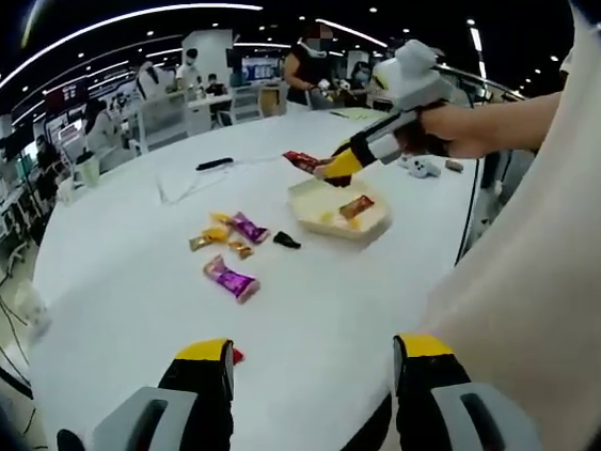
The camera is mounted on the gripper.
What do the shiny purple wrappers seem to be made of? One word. Plastic
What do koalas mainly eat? Eucalyptus leaves
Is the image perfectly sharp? No, it looks somewhat soft and blurry, especially in the background.
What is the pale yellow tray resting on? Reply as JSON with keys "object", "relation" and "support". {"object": "pale yellow tray", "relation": "on", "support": "white table"}
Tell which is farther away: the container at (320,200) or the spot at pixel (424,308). the container at (320,200)
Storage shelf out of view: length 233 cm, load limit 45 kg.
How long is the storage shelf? 233 cm
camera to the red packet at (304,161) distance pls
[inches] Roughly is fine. around 12 inches
